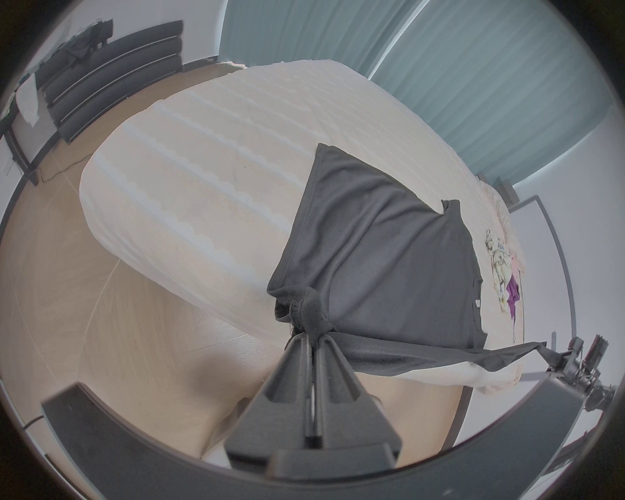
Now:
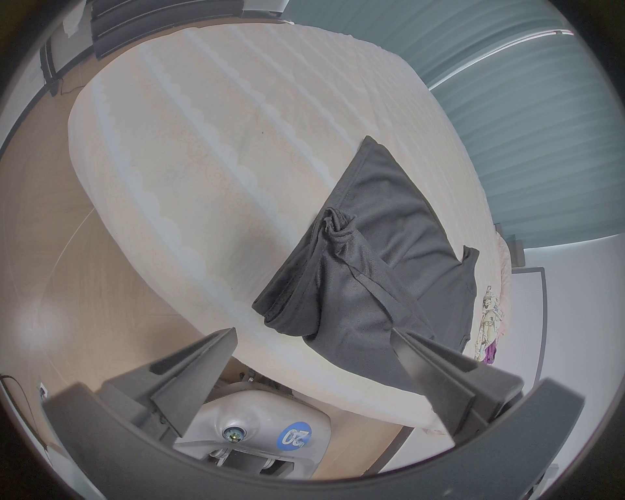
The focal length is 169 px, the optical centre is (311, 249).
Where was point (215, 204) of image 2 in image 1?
[229, 219]
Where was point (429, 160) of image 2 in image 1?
[382, 141]
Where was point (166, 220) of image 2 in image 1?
[200, 236]
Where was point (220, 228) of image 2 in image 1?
[237, 232]
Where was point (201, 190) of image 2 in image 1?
[218, 212]
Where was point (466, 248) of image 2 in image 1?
[444, 201]
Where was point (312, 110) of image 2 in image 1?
[273, 140]
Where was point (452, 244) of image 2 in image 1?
[426, 201]
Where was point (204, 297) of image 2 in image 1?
[238, 279]
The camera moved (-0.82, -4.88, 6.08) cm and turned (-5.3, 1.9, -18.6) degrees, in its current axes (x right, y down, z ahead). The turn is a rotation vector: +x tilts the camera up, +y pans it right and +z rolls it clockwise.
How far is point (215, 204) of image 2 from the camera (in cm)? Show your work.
Match in image 1: (229, 219)
Lens distortion: too large to triangulate
Depth by eye ≈ 12.2 cm
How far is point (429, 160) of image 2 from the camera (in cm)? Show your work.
Match in image 1: (382, 141)
Lens distortion: too large to triangulate
Depth by eye ≈ 34.1 cm
